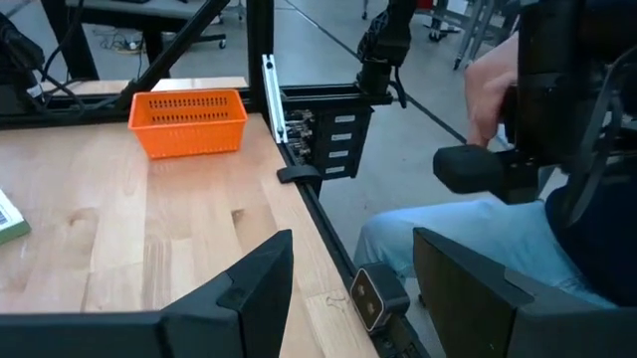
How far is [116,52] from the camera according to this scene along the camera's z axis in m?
2.923

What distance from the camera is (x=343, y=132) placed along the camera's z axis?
0.665 metres

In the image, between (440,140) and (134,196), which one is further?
(440,140)

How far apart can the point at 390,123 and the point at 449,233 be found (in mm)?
1832

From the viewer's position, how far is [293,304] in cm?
29.8

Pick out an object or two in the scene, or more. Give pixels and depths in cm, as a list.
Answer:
- person [478, 229]: 63.7 cm

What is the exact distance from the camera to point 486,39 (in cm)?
346.1

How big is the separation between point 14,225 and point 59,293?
96 millimetres

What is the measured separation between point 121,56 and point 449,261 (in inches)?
137.78

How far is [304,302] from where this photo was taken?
301 millimetres

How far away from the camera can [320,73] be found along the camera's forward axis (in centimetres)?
295.3

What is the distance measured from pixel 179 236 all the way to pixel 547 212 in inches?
26.01

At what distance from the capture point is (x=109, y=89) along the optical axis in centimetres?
59.0

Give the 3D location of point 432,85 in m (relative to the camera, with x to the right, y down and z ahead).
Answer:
(1.070, -0.932, 3.094)

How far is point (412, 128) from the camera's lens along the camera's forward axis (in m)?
2.336

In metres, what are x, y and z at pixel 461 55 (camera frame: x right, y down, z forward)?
(1.527, -1.382, 3.494)

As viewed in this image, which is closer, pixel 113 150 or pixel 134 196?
pixel 134 196

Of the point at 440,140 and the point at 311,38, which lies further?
the point at 311,38
